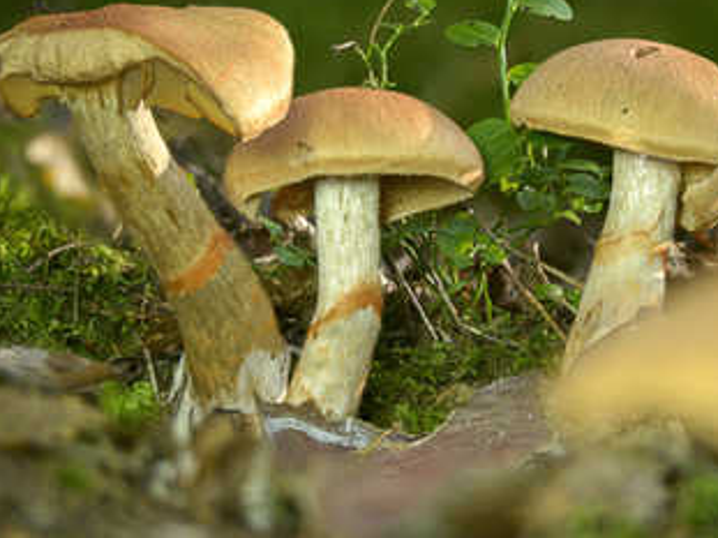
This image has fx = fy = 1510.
width check, the mushroom stem near (183, 250) vs 2 inches: is it wider
Return a boolean.
Answer:
False
Give me the range from the camera to the white stem base near (342, 299). Answer in inches. Round it.
Answer:
About 15 inches
Is the white stem base near (342, 299) more than 1.5 inches in width? Return a boolean.
Answer:
False
Need depth of the small green plant near (522, 148) from the camera. Answer in inches. Round it.
Answer:
About 16 inches
